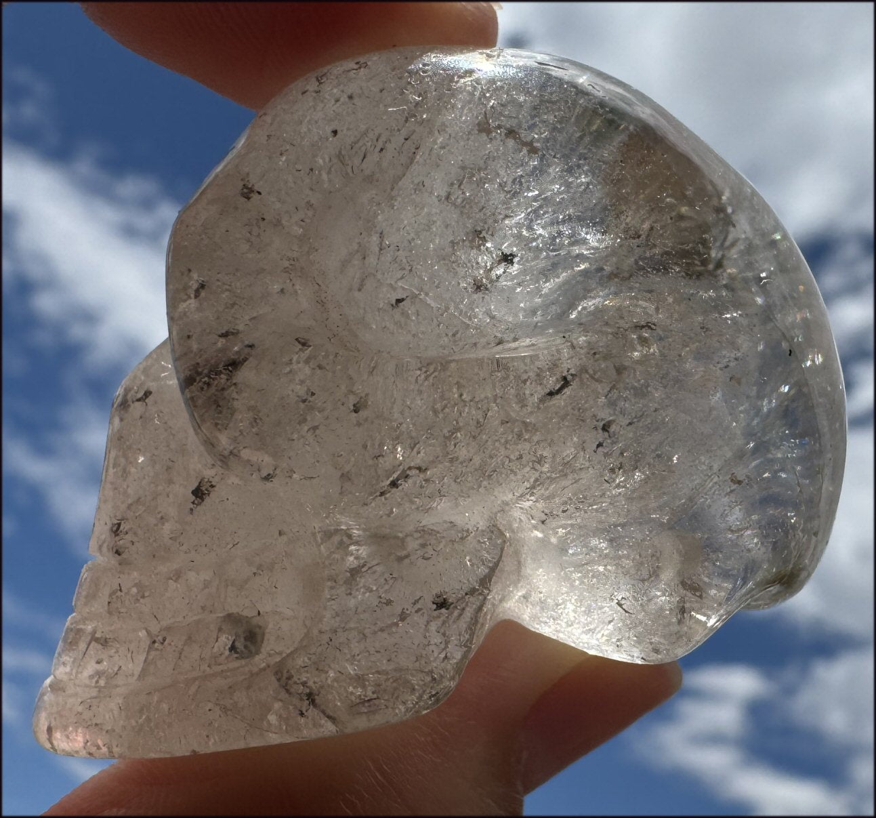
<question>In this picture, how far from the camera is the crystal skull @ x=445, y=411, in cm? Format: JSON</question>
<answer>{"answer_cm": 6.7}</answer>
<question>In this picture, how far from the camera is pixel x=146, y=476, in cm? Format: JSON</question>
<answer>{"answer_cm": 7.1}</answer>
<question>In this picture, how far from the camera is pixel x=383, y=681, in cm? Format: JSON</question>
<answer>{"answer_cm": 6.7}</answer>
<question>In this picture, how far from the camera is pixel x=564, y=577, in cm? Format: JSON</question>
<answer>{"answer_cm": 7.0}</answer>
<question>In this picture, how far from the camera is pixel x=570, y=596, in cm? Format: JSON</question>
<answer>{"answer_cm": 7.0}</answer>
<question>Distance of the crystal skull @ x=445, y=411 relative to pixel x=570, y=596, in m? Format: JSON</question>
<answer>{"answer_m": 0.014}</answer>
